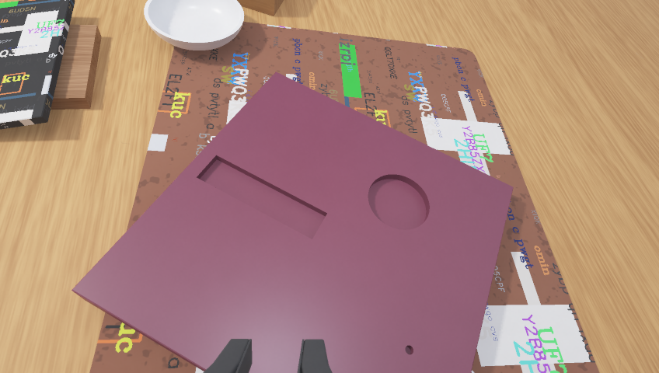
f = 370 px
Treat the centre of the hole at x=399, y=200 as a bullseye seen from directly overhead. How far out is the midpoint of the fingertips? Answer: 5.1 in
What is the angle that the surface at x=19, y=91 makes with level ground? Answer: 10°
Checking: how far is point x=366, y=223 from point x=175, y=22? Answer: 9.8 in
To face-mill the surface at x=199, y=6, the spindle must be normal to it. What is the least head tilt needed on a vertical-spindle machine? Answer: 40°
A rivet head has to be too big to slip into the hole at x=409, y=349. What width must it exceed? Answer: 0.2 in
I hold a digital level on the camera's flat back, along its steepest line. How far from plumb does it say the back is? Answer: 56°
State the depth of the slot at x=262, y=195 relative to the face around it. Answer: 0.2 in
